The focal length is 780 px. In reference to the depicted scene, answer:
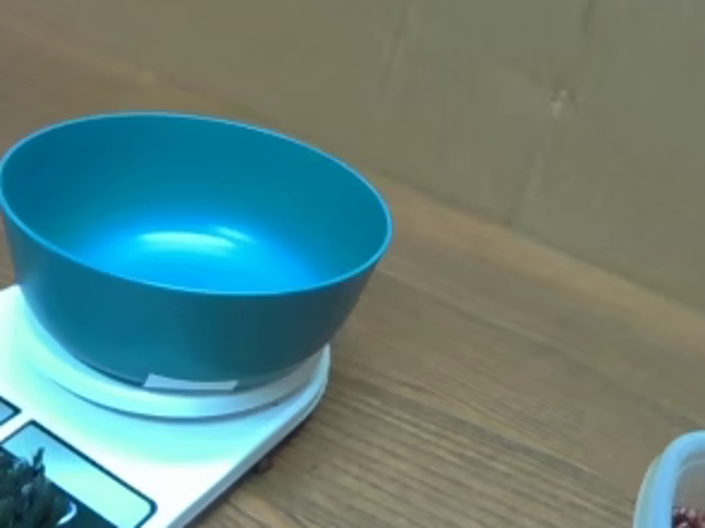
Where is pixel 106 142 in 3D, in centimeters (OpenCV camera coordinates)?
(-12.0, -6.0, 39.1)

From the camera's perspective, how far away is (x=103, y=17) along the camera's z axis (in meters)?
0.787

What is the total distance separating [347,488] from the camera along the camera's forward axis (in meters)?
0.355

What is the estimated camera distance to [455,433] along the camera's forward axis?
403 mm

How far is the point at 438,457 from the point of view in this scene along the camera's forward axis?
1.266ft

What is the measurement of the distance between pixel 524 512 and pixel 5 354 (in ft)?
0.792

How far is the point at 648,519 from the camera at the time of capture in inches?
10.83

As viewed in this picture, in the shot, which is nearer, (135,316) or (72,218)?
(135,316)

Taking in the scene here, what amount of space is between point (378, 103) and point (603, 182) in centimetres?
20.5

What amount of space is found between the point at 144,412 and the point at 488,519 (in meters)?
0.159

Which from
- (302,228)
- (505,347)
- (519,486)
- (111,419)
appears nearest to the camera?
(111,419)

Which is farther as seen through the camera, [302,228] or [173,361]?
[302,228]

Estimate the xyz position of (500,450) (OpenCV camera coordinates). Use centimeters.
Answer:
(7.7, 9.5, 39.9)

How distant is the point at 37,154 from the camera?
357mm

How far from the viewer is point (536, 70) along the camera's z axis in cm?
59.6

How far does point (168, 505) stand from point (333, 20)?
477 mm

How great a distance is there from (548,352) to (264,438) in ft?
0.730

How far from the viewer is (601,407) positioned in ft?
1.481

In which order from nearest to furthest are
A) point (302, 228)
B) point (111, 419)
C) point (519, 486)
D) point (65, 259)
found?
point (65, 259), point (111, 419), point (519, 486), point (302, 228)

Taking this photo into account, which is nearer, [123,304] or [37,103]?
[123,304]

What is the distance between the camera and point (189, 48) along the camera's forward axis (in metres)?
0.748

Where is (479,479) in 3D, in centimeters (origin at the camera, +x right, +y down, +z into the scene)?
(6.2, 10.4, 37.9)

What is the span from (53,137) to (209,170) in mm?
82
